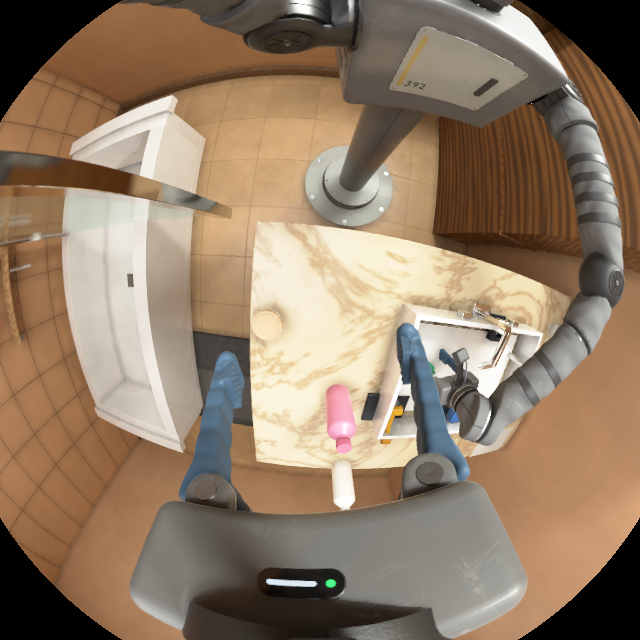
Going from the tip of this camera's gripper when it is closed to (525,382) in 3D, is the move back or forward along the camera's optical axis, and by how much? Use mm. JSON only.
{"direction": "forward", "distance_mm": 65}

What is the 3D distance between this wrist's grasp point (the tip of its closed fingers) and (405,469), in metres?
0.12

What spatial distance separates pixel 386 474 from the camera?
2098 mm

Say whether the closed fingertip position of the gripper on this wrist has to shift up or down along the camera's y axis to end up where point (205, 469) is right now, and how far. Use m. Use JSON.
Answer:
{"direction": "down", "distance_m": 0.032}

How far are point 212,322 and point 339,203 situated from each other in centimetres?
116.0

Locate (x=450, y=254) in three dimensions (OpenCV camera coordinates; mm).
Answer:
(324, -162, 483)

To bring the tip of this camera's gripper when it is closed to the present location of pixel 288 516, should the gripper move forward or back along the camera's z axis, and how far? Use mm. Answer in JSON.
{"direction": "back", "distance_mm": 132}

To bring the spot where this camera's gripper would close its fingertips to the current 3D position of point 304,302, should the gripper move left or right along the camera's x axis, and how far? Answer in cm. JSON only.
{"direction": "left", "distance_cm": 3.3}

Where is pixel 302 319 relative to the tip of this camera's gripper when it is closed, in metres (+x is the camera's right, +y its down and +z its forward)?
(-0.039, -0.029, 0.358)

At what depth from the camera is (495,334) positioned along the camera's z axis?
1.689 ft

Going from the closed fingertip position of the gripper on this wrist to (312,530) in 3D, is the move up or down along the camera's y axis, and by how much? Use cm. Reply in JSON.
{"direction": "down", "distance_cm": 2.2}

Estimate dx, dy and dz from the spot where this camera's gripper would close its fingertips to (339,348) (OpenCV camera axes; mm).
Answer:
(51, 43, 383)

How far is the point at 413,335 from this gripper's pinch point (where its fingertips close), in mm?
74

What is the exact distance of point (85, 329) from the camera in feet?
3.46

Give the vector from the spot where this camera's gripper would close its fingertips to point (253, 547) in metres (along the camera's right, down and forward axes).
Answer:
(-0.013, 0.026, -0.142)

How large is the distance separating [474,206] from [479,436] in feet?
3.55

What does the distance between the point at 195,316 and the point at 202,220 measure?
0.68m

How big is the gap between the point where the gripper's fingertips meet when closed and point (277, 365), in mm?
421

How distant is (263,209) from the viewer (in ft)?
4.16

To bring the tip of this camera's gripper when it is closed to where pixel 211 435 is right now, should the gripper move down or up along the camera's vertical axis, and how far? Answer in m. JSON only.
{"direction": "down", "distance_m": 0.027}
